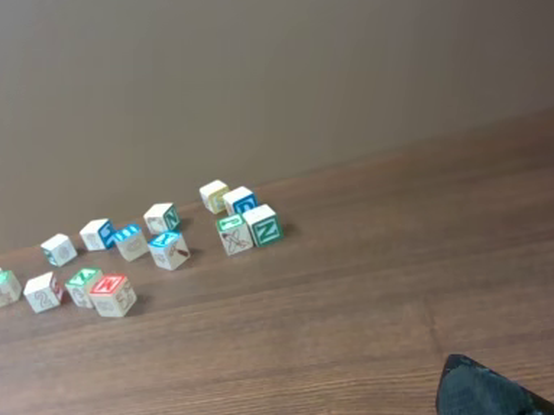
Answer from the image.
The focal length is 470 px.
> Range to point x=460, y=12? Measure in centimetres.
55.3 centimetres
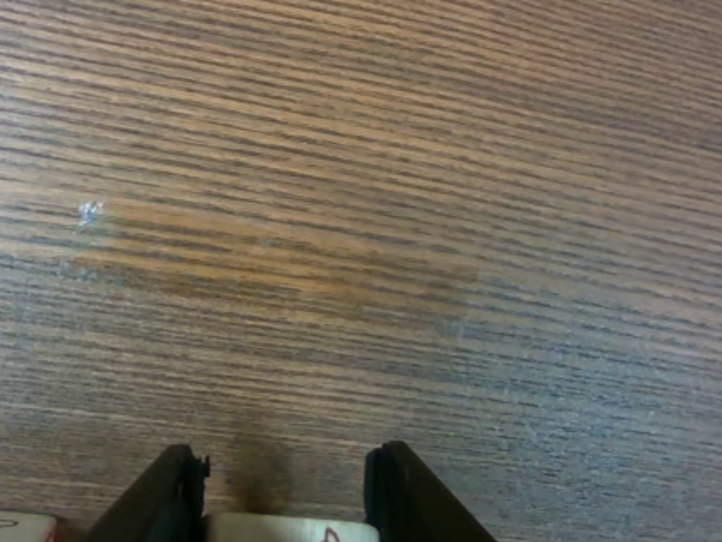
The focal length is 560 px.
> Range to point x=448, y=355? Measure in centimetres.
13.4 centimetres
